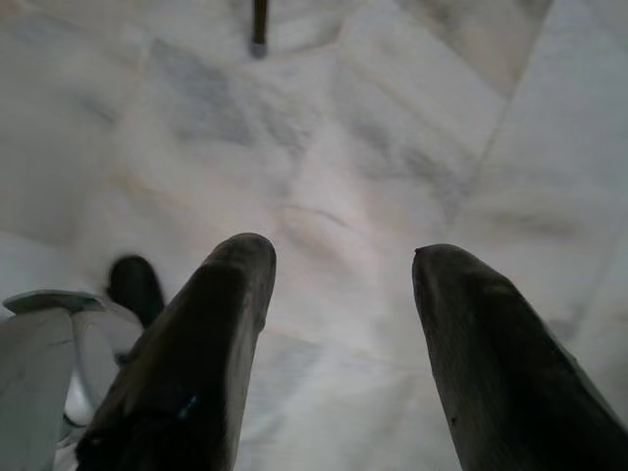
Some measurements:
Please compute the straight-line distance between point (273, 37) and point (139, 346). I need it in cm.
about 63.6 centimeters
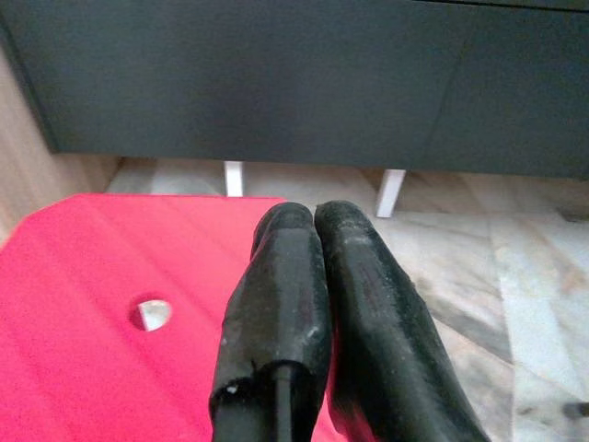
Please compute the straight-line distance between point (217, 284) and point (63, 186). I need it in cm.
about 71.5 centimeters
